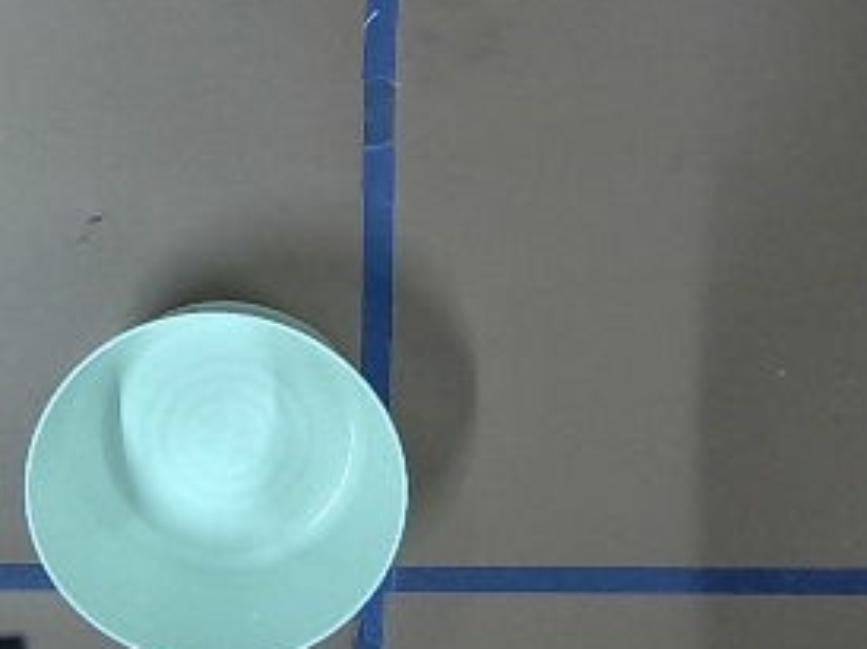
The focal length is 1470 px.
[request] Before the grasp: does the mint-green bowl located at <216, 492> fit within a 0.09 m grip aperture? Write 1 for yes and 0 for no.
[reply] 0
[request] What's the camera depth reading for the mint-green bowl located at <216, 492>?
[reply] Around 0.503 m
